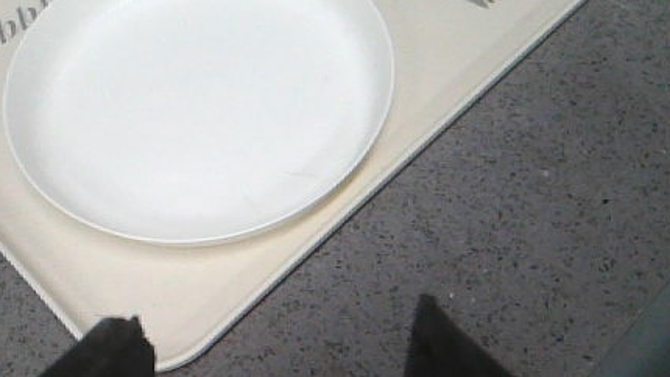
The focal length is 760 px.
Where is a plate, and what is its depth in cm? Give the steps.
Pixel: (200, 89)
Edges: (5, 90), (391, 90)
Size in the image = 391 - 5 = 386 px
Actual size ~ 18.2 cm
Distance from the camera = focal length * actual size / size in the image = 760 * 18.2 / 386 = 35.8 cm
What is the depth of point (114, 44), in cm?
39.5
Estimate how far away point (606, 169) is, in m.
0.336
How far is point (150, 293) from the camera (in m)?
0.323
